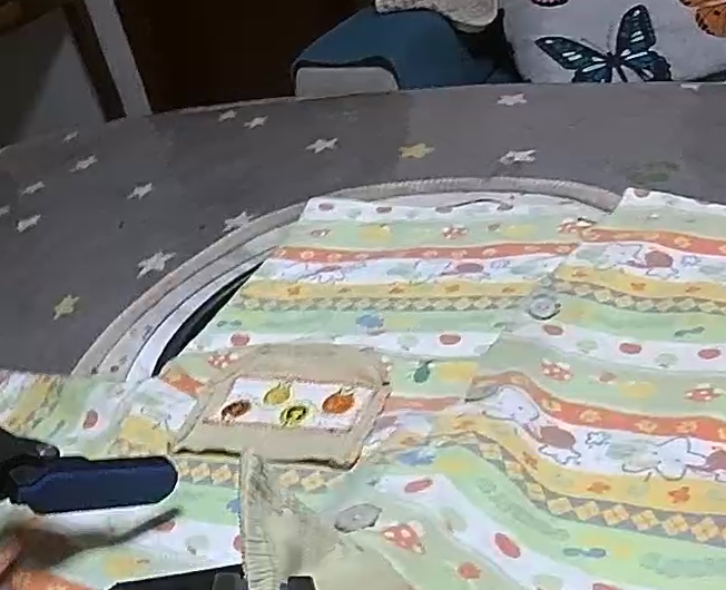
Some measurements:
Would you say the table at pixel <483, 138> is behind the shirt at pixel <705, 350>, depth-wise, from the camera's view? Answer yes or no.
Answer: Yes
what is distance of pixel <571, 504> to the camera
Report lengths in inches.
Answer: 10 inches
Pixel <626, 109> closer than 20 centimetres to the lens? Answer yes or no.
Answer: No
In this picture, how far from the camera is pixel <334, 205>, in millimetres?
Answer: 484 millimetres
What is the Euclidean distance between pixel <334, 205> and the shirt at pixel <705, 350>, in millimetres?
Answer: 243 millimetres
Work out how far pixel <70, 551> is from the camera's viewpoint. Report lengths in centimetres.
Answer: 28 centimetres
